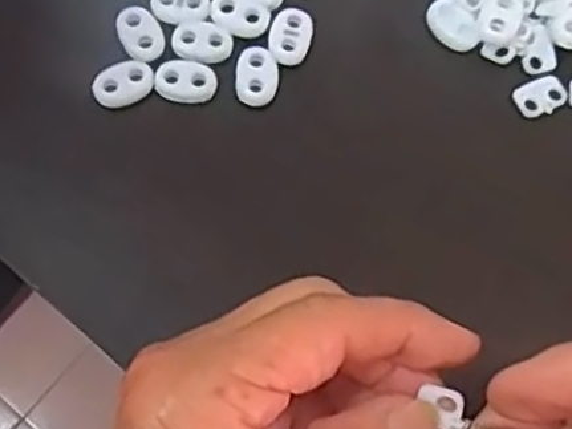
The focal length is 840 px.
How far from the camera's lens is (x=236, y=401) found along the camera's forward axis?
19.0cm

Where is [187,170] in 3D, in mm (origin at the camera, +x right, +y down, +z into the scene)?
(-37, -16, 309)

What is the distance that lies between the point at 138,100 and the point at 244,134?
4.1cm

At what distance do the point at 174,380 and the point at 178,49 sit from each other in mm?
152

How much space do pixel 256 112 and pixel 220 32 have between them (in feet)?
0.109

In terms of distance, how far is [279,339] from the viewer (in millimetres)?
198

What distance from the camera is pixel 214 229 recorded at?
0.314 meters

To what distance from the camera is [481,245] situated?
32.8 cm

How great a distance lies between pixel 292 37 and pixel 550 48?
0.095 metres

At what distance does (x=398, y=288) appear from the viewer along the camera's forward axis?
332 millimetres

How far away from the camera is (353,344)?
20.6 centimetres

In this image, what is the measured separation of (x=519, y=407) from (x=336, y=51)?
0.503 ft

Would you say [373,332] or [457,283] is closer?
[373,332]

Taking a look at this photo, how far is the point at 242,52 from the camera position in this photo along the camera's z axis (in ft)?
1.016

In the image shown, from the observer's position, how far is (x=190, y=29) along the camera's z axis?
31.0 cm

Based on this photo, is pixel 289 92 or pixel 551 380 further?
pixel 289 92

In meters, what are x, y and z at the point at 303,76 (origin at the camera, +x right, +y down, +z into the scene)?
(0.006, -0.051, 0.313)

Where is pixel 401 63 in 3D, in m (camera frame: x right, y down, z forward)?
(0.042, -0.057, 0.321)

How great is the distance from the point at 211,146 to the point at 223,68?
0.029 metres

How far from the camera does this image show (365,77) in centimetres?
31.9
